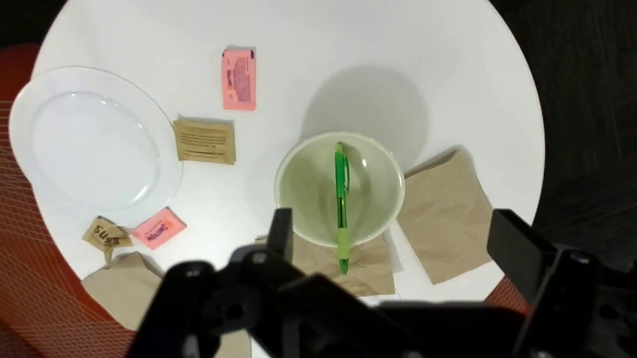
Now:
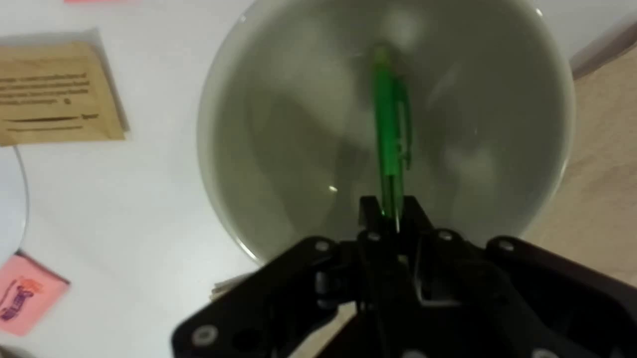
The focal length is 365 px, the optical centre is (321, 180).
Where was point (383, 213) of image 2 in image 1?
[337, 212]
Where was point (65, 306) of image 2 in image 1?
[180, 237]
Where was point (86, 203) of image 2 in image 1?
[206, 189]
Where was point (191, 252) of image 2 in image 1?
[249, 219]
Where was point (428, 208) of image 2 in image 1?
[361, 214]
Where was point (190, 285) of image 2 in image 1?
[244, 235]
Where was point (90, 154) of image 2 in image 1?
[215, 169]
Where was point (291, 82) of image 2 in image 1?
[311, 155]
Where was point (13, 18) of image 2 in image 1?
[201, 111]
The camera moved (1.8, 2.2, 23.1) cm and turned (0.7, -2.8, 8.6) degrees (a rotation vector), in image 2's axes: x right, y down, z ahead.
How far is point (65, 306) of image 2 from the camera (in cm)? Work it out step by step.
Match in image 1: (180, 237)
Lens distortion: small
With the camera's turn undone = (180, 237) rotated by (-0.7, 2.8, -8.6) degrees = (210, 259)
Disparity in x = 210 - 65 = 145 px
Pixels from centre = 210 - 321 = -111 px
Depth = (focal length · move right - pixels from centre · move ahead) / disparity = (365 · 1.8 - (-111) · 23.1) / 145 = (657 - (-2564.1)) / 145 = 3221.1 / 145 = 22.2 cm
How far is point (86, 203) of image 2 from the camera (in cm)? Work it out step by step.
Match in image 1: (206, 189)
Lens distortion: small
With the camera's turn undone = (206, 189) rotated by (-0.7, 2.8, -8.6) degrees = (228, 209)
Disparity in x = 228 - 86 = 142 px
Pixels from centre = 228 - 321 = -93 px
Depth = (focal length · move right - pixels from centre · move ahead) / disparity = (365 · 1.8 - (-93) · 23.1) / 142 = (657 - (-2148.3)) / 142 = 2805.3 / 142 = 19.8 cm
